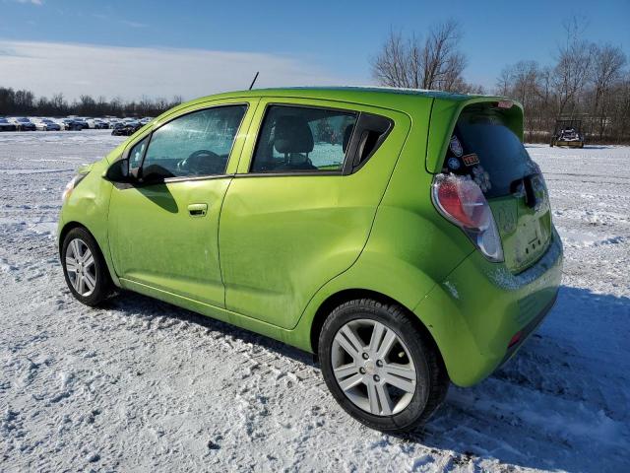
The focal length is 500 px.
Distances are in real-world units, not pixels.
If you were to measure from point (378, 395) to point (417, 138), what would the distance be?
1.31 metres

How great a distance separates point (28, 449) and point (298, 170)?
195cm

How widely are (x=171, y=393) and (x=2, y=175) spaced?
12.6 meters

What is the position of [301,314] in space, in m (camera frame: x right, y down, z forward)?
(-0.07, 0.43, 2.75)

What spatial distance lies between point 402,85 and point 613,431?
134 ft

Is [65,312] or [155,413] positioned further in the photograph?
[65,312]

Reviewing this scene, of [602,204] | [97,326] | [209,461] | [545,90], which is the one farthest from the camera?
[545,90]

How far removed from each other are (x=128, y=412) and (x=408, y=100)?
2244 millimetres

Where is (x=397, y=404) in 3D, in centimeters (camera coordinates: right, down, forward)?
(42, 85, 253)

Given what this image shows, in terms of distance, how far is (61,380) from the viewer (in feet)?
9.85

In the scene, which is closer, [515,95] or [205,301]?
[205,301]

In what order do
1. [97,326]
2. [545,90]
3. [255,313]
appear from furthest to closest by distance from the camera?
[545,90] → [97,326] → [255,313]

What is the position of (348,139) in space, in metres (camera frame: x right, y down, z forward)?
(0.18, -0.52, 2.66)

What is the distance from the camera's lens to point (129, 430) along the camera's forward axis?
8.39 ft

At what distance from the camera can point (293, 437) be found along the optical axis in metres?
2.54

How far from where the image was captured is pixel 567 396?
9.58 ft

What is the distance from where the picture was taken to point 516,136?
3176 mm

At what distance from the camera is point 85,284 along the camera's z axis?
4.12 metres

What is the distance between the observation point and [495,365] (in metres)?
2.37

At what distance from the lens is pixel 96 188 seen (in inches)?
153

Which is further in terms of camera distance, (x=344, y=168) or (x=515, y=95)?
(x=515, y=95)

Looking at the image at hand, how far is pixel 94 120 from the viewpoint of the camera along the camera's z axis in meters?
79.4

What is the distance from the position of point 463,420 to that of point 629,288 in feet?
9.53
